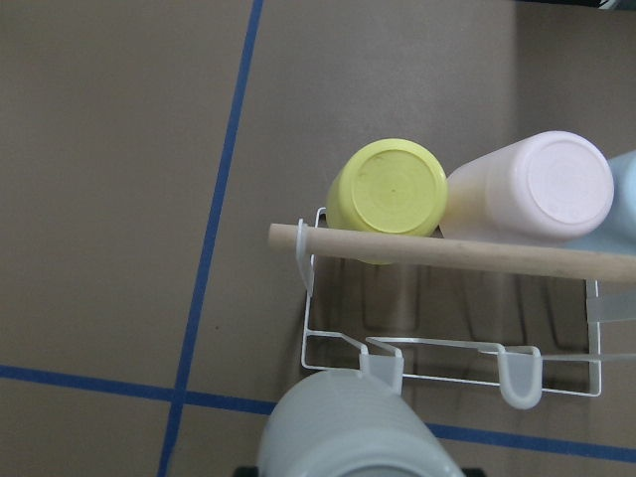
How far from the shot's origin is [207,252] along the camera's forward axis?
1.299 feet

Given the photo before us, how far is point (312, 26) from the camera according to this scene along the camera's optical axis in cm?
44.8

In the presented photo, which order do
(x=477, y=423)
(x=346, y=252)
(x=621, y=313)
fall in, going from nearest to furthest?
(x=346, y=252) < (x=621, y=313) < (x=477, y=423)

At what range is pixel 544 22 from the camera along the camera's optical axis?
0.442 meters

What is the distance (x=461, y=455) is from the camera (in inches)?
13.85

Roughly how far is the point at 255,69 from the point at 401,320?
10.60 inches

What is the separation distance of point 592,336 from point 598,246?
0.467ft

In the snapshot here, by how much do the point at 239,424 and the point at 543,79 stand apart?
0.406m

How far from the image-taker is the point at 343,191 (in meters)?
0.240

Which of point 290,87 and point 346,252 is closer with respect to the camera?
point 346,252

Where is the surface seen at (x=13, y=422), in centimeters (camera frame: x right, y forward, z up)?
(-24.5, 36.6, -14.9)

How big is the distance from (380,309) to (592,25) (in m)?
0.344

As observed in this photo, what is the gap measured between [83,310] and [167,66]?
0.783 ft

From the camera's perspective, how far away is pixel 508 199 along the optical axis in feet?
0.785

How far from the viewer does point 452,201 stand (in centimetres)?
28.8

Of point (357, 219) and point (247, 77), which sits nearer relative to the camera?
point (357, 219)

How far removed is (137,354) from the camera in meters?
0.377

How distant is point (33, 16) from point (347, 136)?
0.342 meters

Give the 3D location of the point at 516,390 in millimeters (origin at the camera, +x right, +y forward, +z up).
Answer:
(91, 211, -70)

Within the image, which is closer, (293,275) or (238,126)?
(293,275)

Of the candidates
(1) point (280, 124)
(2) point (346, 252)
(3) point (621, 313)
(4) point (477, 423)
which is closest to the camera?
(2) point (346, 252)

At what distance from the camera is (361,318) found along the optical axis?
1.235ft

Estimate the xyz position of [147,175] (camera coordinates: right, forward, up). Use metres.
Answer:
(-0.155, 0.415, 0.056)
